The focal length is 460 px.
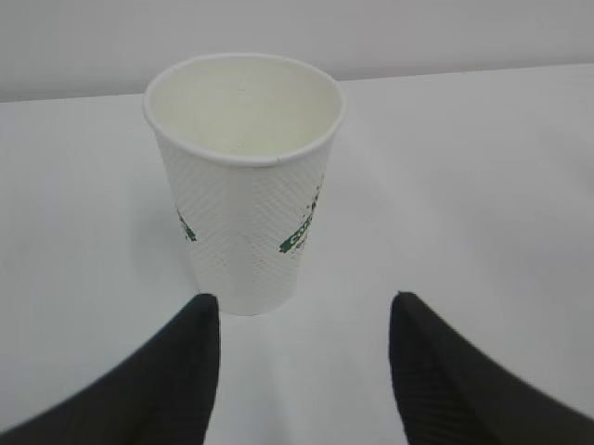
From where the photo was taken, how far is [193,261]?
0.232 meters

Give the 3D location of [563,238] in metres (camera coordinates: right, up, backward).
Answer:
(0.181, -0.021, -0.313)

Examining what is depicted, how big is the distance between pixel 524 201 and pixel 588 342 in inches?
4.69

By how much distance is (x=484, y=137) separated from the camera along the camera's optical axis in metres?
0.405

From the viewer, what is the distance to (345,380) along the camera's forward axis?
223mm

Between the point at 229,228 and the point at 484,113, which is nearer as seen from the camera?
the point at 229,228

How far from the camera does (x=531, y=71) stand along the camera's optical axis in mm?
521

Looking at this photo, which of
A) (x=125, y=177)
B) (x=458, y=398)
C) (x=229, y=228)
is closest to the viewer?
(x=458, y=398)

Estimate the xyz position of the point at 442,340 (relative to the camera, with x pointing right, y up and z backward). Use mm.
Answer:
(28, -26, -90)

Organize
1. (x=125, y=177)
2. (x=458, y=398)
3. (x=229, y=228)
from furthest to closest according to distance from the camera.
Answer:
(x=125, y=177)
(x=229, y=228)
(x=458, y=398)

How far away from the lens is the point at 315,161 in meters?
0.179

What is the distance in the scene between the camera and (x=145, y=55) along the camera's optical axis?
41.5cm

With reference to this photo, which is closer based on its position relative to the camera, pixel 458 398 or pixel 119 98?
pixel 458 398

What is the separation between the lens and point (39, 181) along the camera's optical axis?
1.031 ft

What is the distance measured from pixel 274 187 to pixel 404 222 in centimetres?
16.3

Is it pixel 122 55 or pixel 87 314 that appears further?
pixel 122 55

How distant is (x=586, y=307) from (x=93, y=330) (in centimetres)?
27.4

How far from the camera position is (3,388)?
0.207 metres

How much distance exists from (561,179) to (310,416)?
283mm

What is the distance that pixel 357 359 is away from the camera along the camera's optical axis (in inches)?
9.15

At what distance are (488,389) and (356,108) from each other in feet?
1.230

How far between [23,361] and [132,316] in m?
0.051

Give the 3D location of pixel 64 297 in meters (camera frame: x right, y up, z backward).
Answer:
(-0.124, -0.048, -0.246)
